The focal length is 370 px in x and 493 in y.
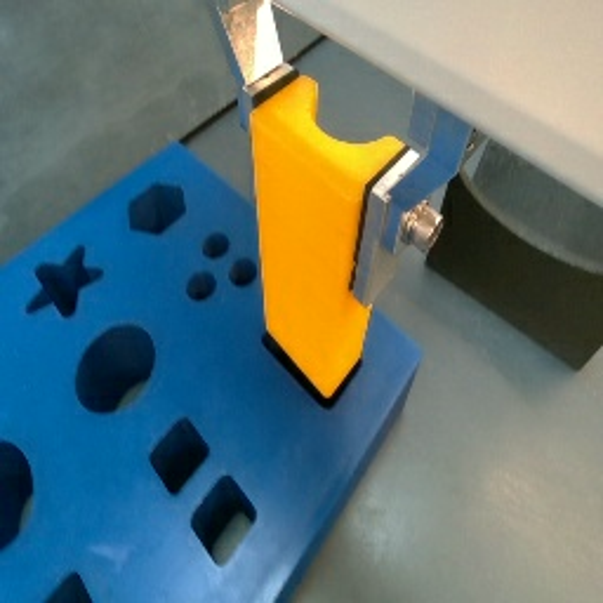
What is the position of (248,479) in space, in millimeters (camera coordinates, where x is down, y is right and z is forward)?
(61, -21, 170)

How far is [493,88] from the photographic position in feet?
0.20

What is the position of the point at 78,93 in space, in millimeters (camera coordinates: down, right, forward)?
(-139, -189, 319)

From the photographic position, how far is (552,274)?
230mm

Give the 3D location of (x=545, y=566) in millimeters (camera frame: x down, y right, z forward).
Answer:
(105, 134, 195)

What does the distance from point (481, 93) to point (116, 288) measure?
0.21m

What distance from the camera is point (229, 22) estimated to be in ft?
0.38

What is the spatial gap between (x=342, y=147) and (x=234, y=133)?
0.30 meters

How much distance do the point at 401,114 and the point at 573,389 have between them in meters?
0.26

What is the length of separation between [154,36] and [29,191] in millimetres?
160

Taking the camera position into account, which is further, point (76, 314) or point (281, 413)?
point (76, 314)

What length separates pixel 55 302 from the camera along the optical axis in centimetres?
23.7

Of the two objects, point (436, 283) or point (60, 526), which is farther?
point (436, 283)

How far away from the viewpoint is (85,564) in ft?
0.51

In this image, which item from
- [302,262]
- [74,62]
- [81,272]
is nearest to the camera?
[302,262]

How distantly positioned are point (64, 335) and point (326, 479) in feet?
0.52

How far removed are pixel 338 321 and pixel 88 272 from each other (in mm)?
175

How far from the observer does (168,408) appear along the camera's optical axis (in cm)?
18.7

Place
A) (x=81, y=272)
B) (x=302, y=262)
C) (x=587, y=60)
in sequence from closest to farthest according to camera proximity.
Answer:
1. (x=587, y=60)
2. (x=302, y=262)
3. (x=81, y=272)

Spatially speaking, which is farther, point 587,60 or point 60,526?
point 60,526

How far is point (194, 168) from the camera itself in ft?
0.91

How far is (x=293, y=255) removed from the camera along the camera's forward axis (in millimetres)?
144

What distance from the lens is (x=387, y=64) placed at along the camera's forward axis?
0.248 feet
